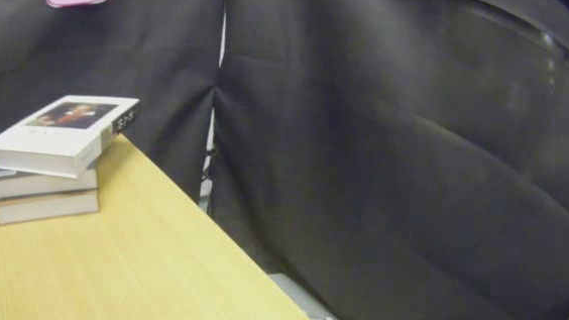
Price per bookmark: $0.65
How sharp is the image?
Slightly soft and grainy

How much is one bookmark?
One bookmark costs $0.65.

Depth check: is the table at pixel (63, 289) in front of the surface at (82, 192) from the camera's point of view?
yes

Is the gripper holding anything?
Nothing visible

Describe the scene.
A light wood tabletop fills the lower left, with a small stack of books at its left edge. The top book has a white cover with a dark picture on it. Dark, wrinkled fabric hangs behind the table, with a narrow gap between its panels.

